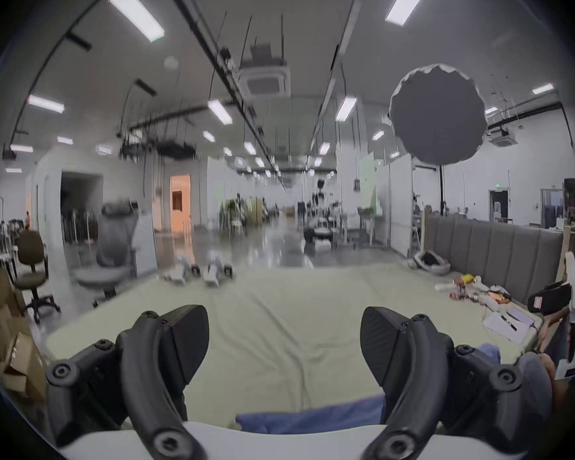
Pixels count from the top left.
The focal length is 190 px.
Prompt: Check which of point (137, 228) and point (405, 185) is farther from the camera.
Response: Point (405, 185)

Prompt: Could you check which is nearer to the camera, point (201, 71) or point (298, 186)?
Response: Point (201, 71)

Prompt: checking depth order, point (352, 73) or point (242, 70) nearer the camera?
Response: Point (242, 70)

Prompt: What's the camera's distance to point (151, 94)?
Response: 415 cm

